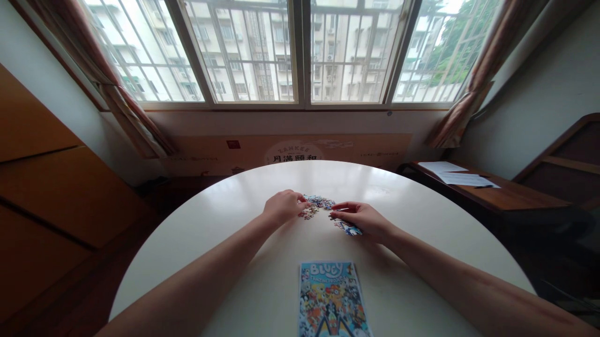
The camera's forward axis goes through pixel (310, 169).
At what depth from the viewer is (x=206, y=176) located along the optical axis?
1.57 m

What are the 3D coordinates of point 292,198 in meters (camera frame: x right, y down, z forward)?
(-0.042, 0.091, 0.353)

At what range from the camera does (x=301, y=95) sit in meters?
1.19

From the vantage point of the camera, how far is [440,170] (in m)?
1.22

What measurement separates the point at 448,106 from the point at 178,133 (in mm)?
2408

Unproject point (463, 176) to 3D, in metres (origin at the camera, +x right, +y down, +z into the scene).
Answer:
(1.154, 0.075, 1.130)

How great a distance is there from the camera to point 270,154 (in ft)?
4.77

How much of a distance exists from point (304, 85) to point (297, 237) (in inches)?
52.91

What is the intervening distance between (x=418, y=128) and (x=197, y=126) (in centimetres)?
202.0

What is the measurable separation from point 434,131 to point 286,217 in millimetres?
1795

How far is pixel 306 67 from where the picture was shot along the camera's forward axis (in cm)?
107.8

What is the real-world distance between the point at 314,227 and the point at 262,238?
129 mm

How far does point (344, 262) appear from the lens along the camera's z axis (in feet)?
0.90

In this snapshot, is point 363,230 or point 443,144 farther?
point 443,144

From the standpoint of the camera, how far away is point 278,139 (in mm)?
1371

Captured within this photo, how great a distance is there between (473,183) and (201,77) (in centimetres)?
213.1

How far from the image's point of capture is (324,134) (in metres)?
1.40

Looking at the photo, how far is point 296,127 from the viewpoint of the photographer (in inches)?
51.51

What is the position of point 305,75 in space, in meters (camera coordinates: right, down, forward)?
(-0.040, -0.925, 1.109)
